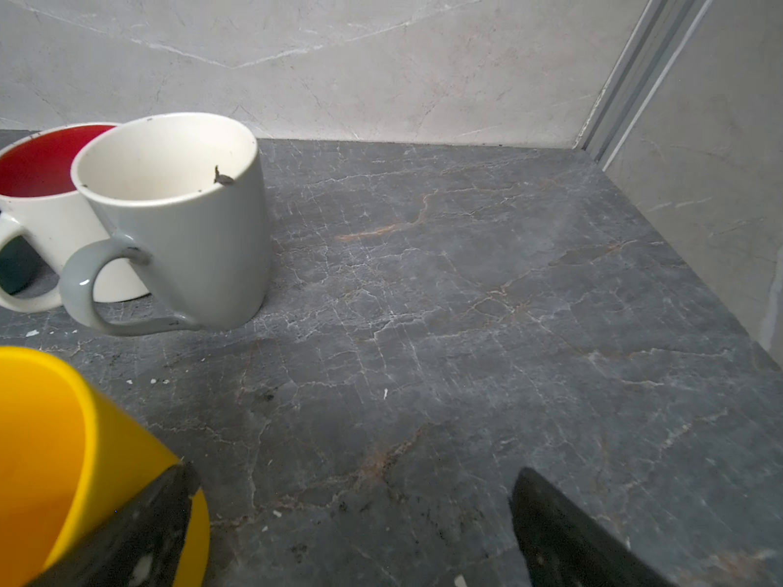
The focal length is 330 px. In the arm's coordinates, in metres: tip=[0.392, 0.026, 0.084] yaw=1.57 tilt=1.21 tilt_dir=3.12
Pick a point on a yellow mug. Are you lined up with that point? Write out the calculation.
Yellow mug: at (25, 455)
Spot straight below the gripper: (341, 533)
Gap right in the picture ~ -0.111 m
Gap up in the picture ~ 0.014 m
Picture right, in the arm's axes = (cos(yaw), sin(yaw)) = (cos(1.57), sin(1.57)) = (0.001, 1.000)
Picture up, in the arm's axes = (-sin(yaw), cos(yaw)) = (-1.000, 0.001)
Move = gap right * picture right + gap up * picture up = -0.111 * (0.001, 1.000) + 0.014 * (-1.000, 0.001) = (-0.014, -0.111) m
New position = tip + move = (0.392, 0.026) + (-0.014, -0.111) = (0.378, -0.085) m
Length of the move = sqrt((-0.014)**2 + (-0.111)**2) = 0.112 m
Lined up (within 0.02 m)? 0.112 >= 0.02, so no
